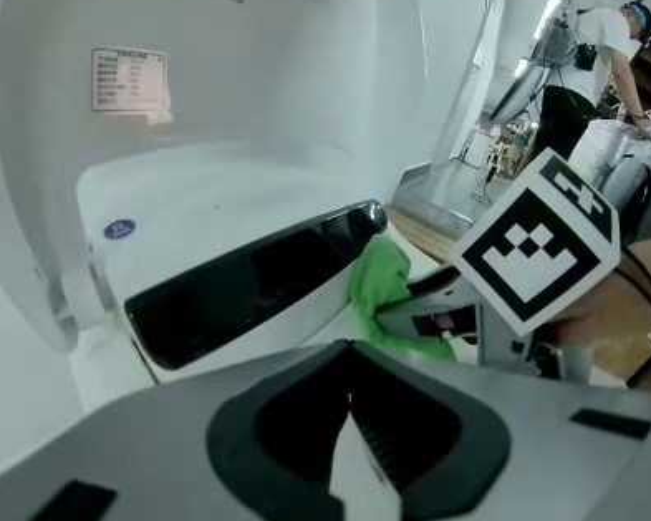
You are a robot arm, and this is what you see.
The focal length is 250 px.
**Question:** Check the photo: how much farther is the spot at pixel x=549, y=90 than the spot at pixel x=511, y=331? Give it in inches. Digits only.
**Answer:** 28.0

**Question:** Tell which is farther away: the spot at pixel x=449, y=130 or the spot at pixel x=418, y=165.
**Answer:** spot at pixel x=449, y=130

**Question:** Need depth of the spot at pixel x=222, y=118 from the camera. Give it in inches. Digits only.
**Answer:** 6.4

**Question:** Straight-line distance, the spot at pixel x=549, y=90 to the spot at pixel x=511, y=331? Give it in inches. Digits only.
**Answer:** 62.2

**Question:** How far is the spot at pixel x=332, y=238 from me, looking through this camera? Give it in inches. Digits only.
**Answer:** 8.5

